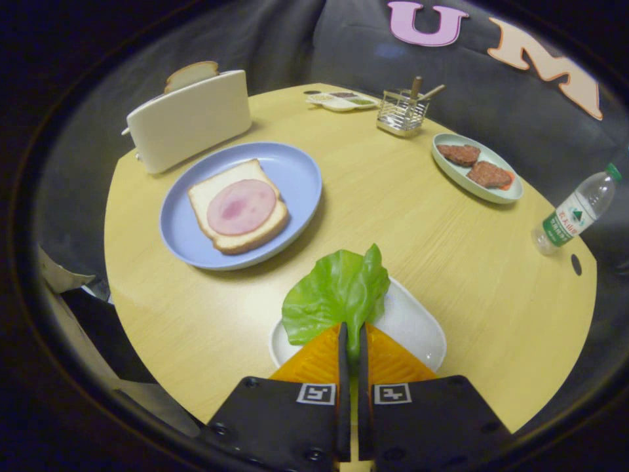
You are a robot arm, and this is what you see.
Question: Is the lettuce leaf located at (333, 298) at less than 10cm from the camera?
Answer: Nope.

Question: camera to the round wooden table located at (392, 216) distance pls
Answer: Around 26.5cm.

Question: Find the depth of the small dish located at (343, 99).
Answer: Around 47.2cm.

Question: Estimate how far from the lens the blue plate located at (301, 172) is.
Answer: Around 28.4cm.

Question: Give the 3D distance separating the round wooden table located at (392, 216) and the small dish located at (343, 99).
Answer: Around 44.9cm.

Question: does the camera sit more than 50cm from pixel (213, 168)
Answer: Nope.

